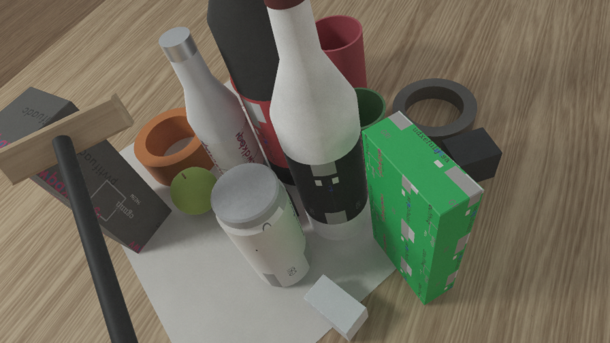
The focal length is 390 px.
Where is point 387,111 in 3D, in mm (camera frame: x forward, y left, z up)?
(562, -120, 88)

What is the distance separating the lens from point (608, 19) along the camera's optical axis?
0.58 meters

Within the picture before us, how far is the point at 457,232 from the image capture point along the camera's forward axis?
286 millimetres

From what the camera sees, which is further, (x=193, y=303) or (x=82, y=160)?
(x=193, y=303)

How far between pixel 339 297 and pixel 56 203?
460 mm

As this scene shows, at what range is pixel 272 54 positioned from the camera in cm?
34.7

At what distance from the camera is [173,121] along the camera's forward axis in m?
0.58

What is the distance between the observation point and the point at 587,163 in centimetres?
45.4

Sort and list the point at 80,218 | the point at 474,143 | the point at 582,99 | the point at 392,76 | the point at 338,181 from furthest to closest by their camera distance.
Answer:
the point at 392,76 > the point at 582,99 > the point at 474,143 > the point at 338,181 > the point at 80,218

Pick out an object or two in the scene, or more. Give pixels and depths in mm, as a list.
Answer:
- jar [262, 223]: 328 mm
- block [336, 307]: 380 mm
- bottle [210, 105]: 394 mm

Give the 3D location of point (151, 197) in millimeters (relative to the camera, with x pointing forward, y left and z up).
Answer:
(488, 194, -33)

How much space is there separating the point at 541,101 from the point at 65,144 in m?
0.55

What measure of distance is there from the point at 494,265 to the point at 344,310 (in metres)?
0.17

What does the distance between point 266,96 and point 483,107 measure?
32.0cm

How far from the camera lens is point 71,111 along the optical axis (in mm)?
367

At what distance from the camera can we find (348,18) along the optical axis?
1.743 feet

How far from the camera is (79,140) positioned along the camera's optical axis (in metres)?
0.27

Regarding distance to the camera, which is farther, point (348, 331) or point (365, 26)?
point (365, 26)
